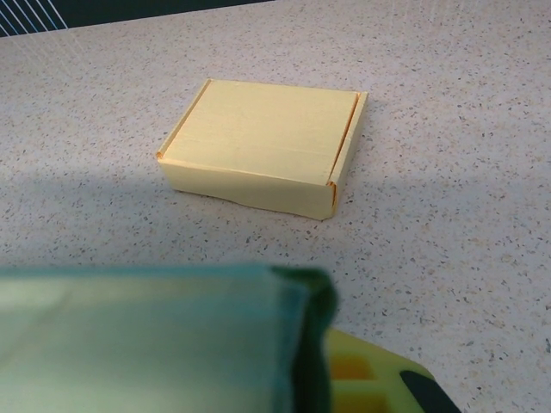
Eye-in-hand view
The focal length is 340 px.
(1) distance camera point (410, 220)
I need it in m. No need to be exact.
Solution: 0.25 m
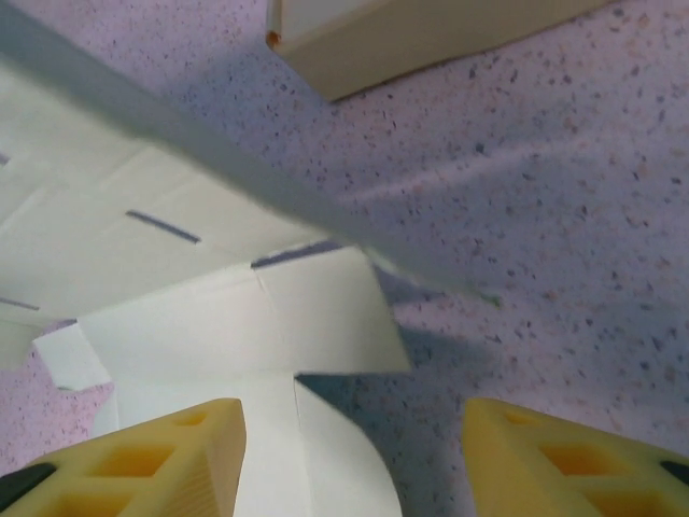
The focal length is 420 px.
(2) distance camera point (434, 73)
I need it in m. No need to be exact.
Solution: 0.17 m
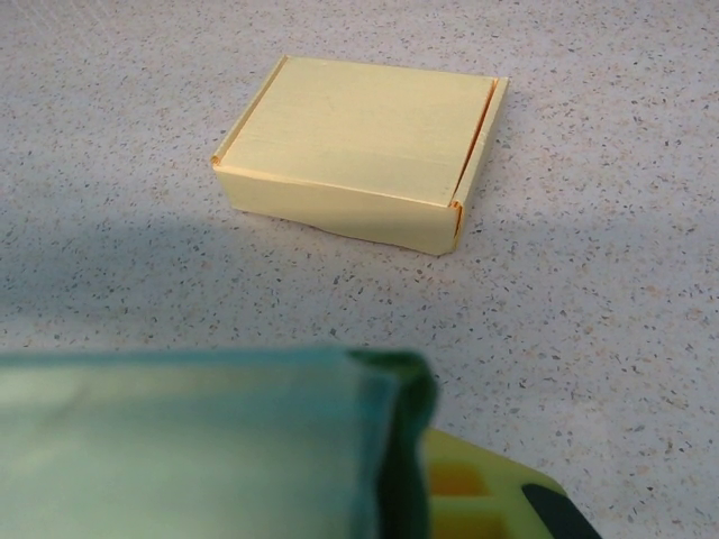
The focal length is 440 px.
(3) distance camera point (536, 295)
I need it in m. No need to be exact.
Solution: 0.23 m
